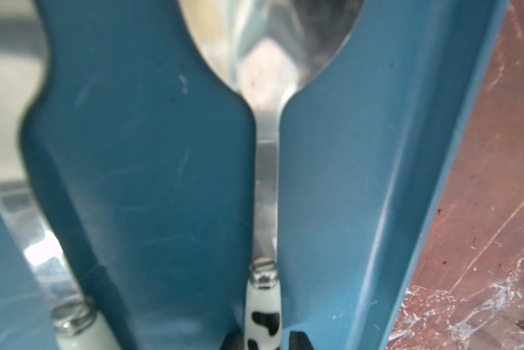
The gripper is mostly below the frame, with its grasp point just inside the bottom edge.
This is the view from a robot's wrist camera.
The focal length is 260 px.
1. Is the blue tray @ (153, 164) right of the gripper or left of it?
left
